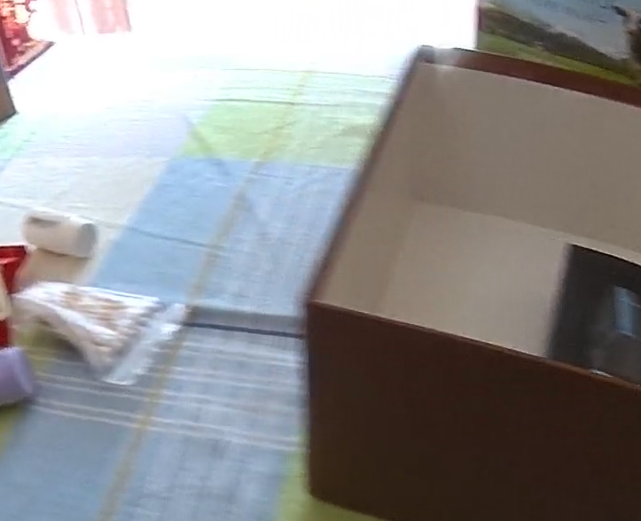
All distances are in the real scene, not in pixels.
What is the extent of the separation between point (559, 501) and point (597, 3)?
0.463 metres

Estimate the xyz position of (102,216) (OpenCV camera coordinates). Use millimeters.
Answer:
(-149, -34, 447)

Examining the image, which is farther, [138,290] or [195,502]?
[138,290]

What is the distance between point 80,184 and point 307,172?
170 mm

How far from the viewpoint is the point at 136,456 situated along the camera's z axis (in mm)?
296

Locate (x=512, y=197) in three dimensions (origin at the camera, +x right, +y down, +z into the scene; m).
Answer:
(0.126, -0.045, 0.427)

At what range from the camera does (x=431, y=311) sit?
36.9 cm

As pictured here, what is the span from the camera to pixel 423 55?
385 millimetres

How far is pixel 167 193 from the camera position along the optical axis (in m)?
0.467

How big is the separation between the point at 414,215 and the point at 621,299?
0.158 metres

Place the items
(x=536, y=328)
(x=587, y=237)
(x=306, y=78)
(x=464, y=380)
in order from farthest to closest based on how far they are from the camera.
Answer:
1. (x=306, y=78)
2. (x=587, y=237)
3. (x=536, y=328)
4. (x=464, y=380)

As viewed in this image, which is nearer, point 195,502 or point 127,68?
point 195,502

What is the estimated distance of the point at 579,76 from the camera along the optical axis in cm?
36.4

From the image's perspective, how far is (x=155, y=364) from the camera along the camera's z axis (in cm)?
34.1

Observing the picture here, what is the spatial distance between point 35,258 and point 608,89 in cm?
37.7

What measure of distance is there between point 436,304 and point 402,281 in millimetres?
26

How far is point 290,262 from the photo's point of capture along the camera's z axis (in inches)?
15.99

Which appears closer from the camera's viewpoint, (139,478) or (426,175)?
(139,478)

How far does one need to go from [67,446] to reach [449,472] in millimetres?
184

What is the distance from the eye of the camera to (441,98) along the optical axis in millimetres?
399

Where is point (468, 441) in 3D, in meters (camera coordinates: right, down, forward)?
(0.053, 0.060, 0.221)

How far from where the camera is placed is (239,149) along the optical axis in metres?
0.512

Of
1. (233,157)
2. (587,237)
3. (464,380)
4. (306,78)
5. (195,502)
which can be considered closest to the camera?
(464,380)
